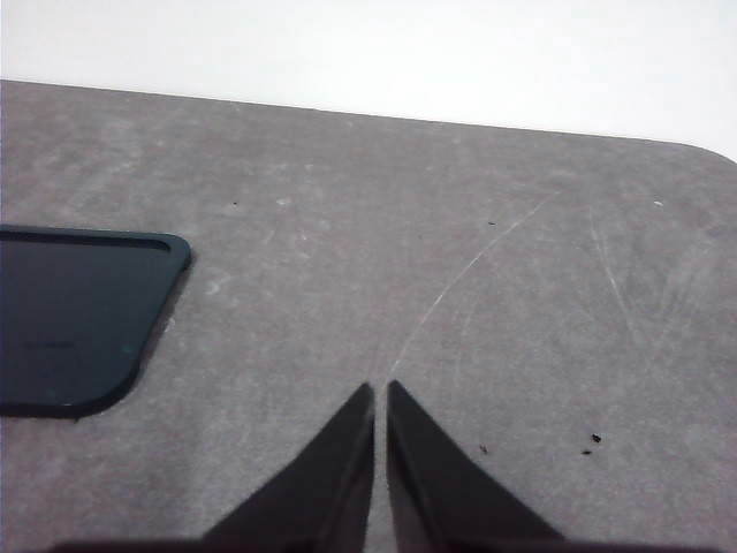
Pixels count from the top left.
What distance is point [464, 161] from the camera at? A rough figure will do.

Approximately 591 millimeters

What distance is point [328, 273] from the camera at? A rough figure will do.

Approximately 372 millimeters

What distance is point [130, 95] from the camera at? A rough figure will do.

Approximately 653 millimeters

What distance is point [661, 520] from the camera at? A rough figure will do.

Approximately 235 millimeters

What distance is point [605, 483] from the camera at? A rough figure will do.

Approximately 249 millimeters

What distance is point [633, 85] from the camera at? A rough figure will do.

Approximately 681 millimeters

